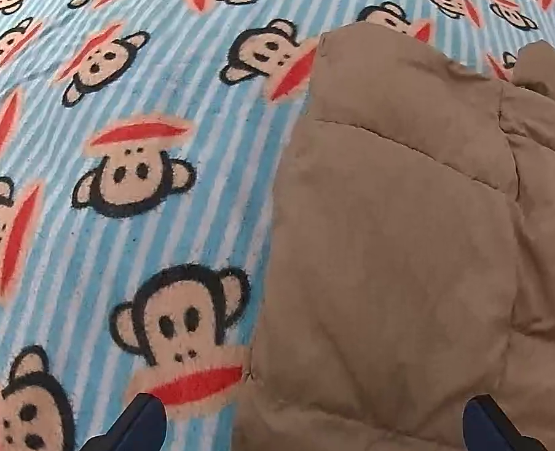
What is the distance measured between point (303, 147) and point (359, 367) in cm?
10.2

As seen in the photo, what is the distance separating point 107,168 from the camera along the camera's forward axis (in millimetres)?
217

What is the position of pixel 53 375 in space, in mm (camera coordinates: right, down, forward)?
(-124, 75, 169)

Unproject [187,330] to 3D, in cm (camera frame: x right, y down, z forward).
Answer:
(-4.6, 5.1, 18.2)

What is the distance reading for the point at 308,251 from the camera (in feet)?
0.511

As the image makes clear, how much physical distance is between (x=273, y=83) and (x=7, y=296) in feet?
0.710

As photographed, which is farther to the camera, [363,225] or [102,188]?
[102,188]

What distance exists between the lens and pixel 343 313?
5.82 inches

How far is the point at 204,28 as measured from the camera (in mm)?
269

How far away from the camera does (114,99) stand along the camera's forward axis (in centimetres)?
24.1

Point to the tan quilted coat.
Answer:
(464, 301)

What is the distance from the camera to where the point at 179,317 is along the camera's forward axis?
185 mm

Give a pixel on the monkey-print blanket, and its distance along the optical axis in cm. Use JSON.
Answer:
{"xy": [33, 177], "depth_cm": 21.5}

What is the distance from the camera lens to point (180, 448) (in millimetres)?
157

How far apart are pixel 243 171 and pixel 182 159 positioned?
0.127 ft

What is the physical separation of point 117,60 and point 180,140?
104mm

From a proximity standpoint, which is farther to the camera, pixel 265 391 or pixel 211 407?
pixel 211 407

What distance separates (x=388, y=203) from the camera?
162 mm

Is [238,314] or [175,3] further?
[175,3]
